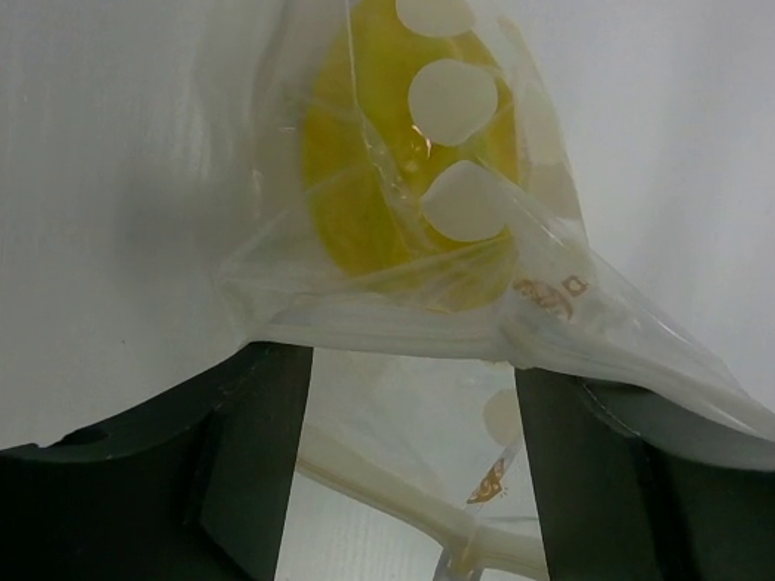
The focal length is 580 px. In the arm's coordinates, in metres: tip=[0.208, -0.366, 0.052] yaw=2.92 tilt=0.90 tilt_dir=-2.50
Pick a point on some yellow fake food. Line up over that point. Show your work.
Yellow fake food: pixel (412, 100)
Going straight down, the gripper lands at: (327, 295)
Gap right in the picture ≈ 0.006 m
Gap up in the picture ≈ 0.058 m
Picture right, in the arm's axes = (cos(yaw), sin(yaw)) = (cos(2.92), sin(2.92)) = (-0.976, 0.220)
Picture up, in the arm's axes = (-sin(yaw), cos(yaw)) = (-0.220, -0.976)
Move = gap right × picture right + gap up × picture up = 0.006 × (-0.976, 0.220) + 0.058 × (-0.220, -0.976) = (-0.019, -0.055) m
Target = tip + move = (0.208, -0.366) + (-0.019, -0.055) = (0.189, -0.421) m
Distance to move = √((-0.019)² + (-0.055)²) = 0.058 m
Lined up before the move (within 0.02 m)? 0.058 ≥ 0.02, so no
